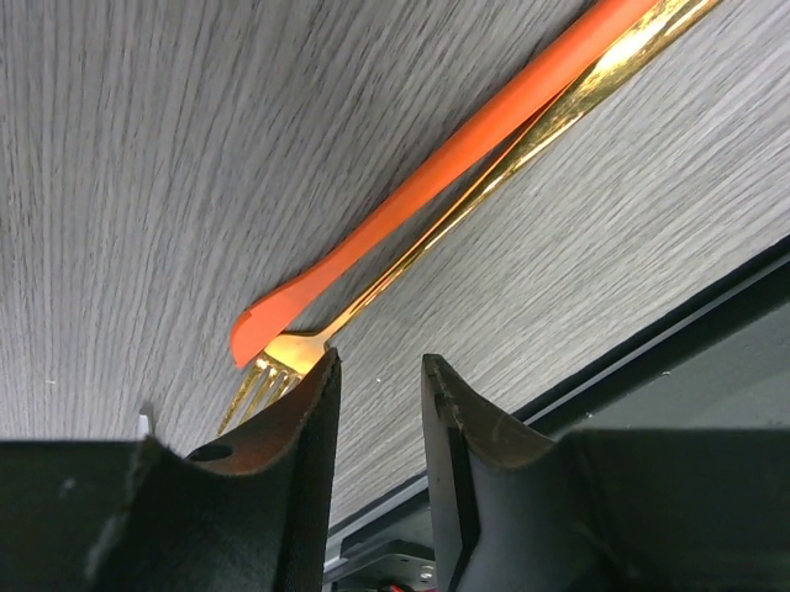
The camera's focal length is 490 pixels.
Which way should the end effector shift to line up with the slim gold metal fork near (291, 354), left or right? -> left
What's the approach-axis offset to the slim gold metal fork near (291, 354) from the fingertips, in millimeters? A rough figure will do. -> about 15 mm
